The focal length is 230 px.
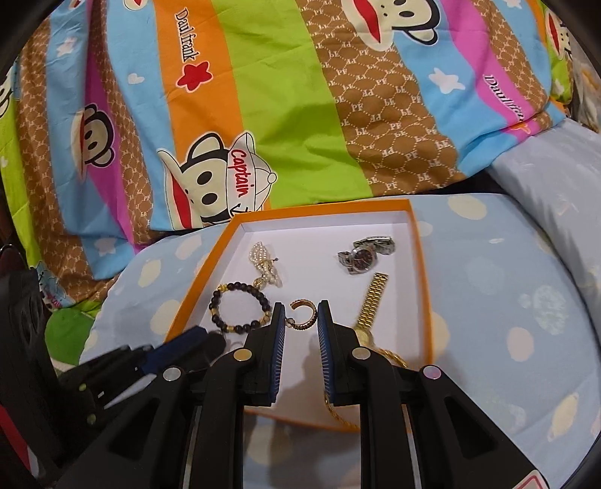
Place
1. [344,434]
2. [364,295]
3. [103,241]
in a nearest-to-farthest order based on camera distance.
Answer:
[344,434] → [364,295] → [103,241]

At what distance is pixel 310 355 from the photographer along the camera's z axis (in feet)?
0.546

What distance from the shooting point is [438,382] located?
58mm

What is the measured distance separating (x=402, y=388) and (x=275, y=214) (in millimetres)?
235

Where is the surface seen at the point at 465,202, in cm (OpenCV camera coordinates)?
(19.8, -6.2, 22.7)

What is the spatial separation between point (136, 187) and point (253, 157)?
0.998 ft

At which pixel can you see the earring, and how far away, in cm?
(302, 314), 19.0 cm

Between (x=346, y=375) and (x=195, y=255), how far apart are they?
28.0 centimetres

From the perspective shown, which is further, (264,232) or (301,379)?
(264,232)

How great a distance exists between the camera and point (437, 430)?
0.041 metres

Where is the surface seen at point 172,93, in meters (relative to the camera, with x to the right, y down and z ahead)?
(-0.234, -0.290, 0.300)

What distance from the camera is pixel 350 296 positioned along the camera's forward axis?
0.634ft

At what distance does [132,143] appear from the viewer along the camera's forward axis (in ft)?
1.246

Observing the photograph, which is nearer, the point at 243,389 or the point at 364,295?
the point at 243,389

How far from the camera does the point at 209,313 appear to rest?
0.717ft

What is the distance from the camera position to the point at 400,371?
0.236 ft

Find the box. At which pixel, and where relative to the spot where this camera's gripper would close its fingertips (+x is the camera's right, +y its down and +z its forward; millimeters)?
[203, 270], offset (-104, -18, 98)

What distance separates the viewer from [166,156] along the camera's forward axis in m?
0.326

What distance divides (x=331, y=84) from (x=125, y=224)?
20.96 inches
